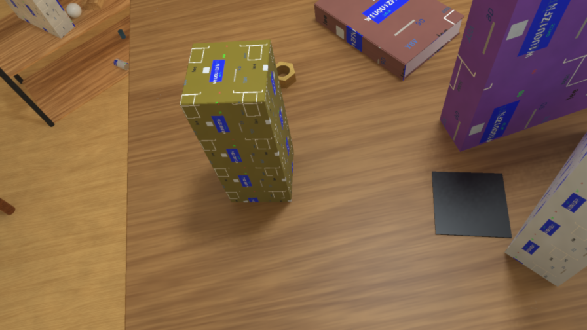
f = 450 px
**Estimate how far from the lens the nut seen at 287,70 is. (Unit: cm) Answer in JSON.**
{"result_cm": 64.3}

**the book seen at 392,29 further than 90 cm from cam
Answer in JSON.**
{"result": false}

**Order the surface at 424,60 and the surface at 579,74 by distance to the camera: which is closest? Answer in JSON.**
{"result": "surface at 579,74"}

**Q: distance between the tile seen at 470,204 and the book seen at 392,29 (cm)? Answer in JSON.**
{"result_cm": 26.5}

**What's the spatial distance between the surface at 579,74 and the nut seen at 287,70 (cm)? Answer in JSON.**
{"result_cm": 35.4}

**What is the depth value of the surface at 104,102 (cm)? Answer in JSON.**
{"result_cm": 153.6}

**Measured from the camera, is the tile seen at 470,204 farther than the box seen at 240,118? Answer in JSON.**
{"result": true}

